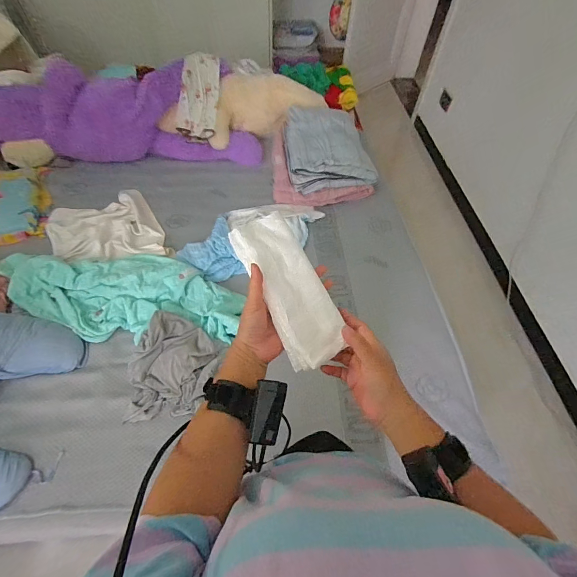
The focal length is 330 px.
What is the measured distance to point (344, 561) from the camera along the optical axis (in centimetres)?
20.7

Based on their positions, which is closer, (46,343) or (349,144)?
(46,343)

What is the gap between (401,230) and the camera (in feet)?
4.811

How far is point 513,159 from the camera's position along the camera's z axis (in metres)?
1.928

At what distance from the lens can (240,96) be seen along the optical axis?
5.813 ft

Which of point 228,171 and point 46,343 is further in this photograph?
point 228,171

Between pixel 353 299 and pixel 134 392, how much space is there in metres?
0.814

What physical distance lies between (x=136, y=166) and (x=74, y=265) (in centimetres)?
73.4

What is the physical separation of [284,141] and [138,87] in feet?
2.497

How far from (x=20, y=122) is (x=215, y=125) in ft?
3.003

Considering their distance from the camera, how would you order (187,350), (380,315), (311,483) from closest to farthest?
(311,483)
(187,350)
(380,315)

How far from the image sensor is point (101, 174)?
169.1 centimetres

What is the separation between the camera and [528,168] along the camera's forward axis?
1.822m

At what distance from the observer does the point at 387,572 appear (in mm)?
202

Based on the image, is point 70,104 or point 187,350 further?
point 70,104

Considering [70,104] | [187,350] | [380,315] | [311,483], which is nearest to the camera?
[311,483]

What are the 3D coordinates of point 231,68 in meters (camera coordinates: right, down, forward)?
(-0.321, -1.243, 1.839)

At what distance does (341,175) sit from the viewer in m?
1.513

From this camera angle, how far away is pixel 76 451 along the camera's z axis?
0.942 m

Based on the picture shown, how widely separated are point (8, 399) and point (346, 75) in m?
2.371

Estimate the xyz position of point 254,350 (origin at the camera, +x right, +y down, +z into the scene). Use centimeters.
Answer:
(-4.4, 8.1, 42.4)

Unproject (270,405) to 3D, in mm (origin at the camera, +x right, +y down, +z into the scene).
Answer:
(-21, 134, 371)

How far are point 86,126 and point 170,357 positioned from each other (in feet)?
4.455
